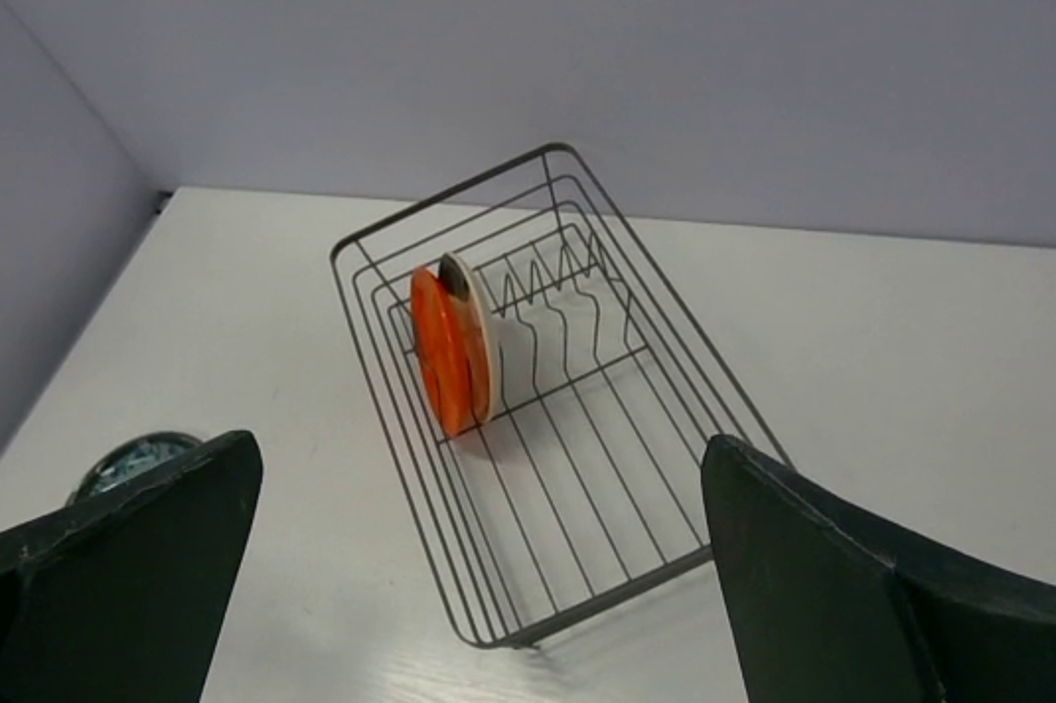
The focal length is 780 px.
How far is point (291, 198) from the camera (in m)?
0.95
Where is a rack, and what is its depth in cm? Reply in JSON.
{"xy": [557, 510], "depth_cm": 64.7}
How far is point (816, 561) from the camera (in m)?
0.09
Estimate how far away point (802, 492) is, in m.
0.11
